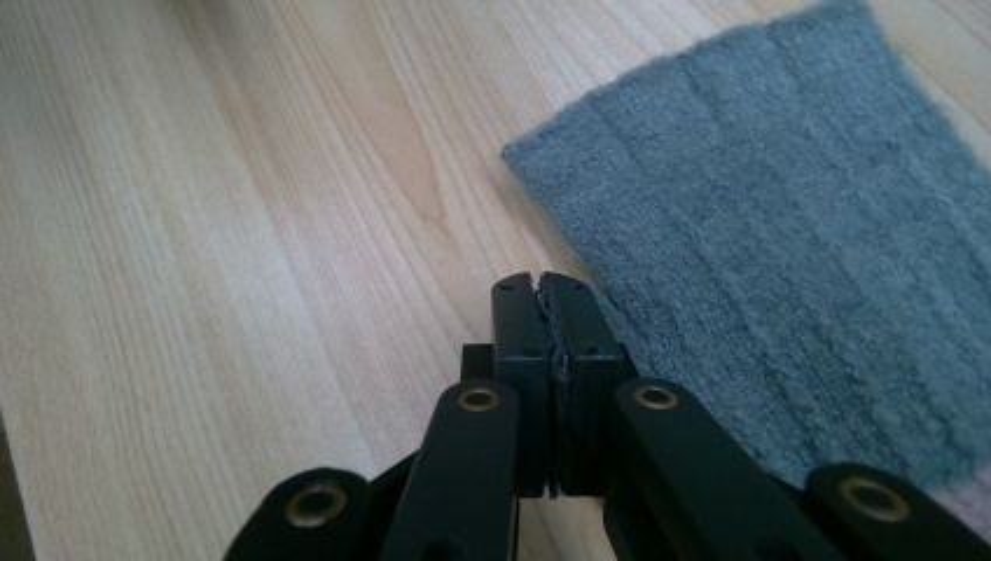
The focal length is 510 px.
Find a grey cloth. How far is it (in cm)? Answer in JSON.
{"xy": [758, 183], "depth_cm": 11.8}
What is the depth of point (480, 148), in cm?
13.0
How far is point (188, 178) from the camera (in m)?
0.139
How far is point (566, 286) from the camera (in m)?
0.093
